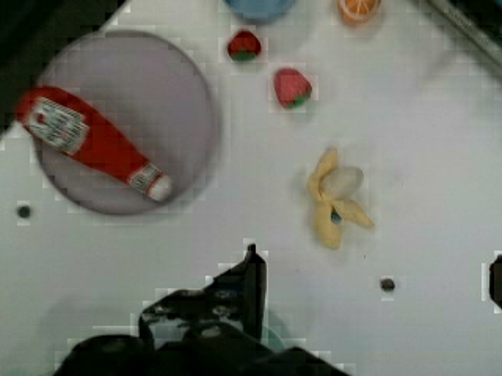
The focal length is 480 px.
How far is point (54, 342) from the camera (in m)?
0.610
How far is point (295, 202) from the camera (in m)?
0.618
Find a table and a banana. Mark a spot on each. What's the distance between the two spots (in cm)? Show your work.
Table: pixel (427, 179), depth: about 62.3 cm
Banana: pixel (334, 198), depth: about 58.2 cm
Difference across the image: about 12.6 cm
Depth difference = 62.3 - 58.2 = 4.1 cm
Distance = sqrt(difference across the image^2 + depth difference^2) = sqrt(12.6^2 + 4.1^2) = 13.3 cm
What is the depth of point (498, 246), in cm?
63.0
